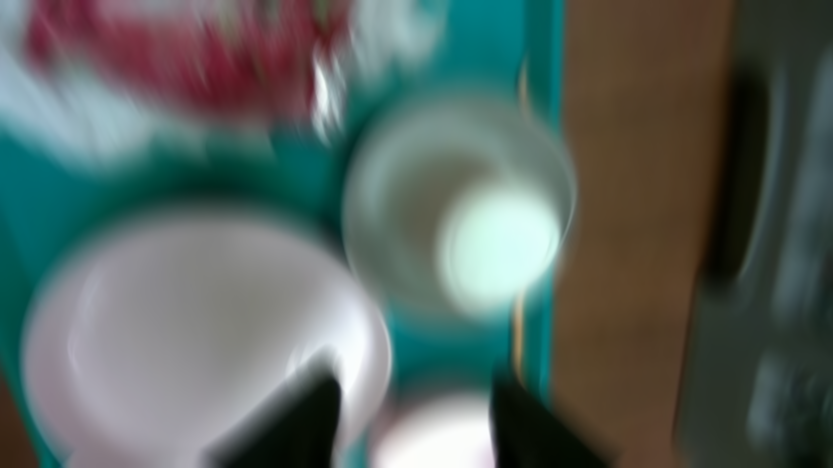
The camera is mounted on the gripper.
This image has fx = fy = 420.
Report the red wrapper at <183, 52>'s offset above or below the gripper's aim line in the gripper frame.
Around 6.4 centimeters up, I think.
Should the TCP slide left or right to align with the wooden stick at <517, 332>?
Right.
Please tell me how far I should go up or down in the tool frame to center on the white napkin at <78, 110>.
About 3.9 centimeters up.
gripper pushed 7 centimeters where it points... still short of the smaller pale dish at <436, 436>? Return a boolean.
true
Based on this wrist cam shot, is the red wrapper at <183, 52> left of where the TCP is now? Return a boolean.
true
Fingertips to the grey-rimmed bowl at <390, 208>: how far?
The gap is 11.5 centimeters.
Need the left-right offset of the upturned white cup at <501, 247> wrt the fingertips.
About 3.4 centimeters right, I think.
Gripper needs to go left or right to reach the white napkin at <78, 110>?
That's left.
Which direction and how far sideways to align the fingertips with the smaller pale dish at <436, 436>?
I'd say 1.2 centimeters right.
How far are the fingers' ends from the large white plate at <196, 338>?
About 19.1 centimeters from the large white plate at <196, 338>.
